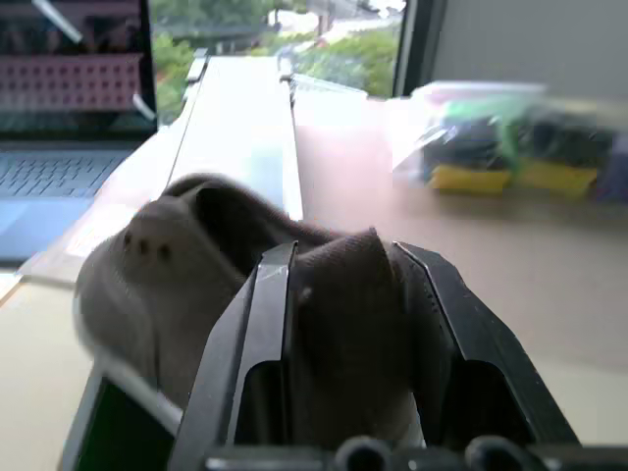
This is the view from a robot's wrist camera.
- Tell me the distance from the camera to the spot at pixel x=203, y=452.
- Approx. 5.2 cm
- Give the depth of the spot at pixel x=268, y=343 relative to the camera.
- Approx. 6.2 cm
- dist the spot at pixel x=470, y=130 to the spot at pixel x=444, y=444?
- Approx. 34.7 cm
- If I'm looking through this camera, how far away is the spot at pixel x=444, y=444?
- Approx. 6.9 cm
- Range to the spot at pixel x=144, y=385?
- Approx. 10.9 cm
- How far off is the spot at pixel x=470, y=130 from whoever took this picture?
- Approx. 36.2 cm
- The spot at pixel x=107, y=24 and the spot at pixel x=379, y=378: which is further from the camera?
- The spot at pixel x=107, y=24
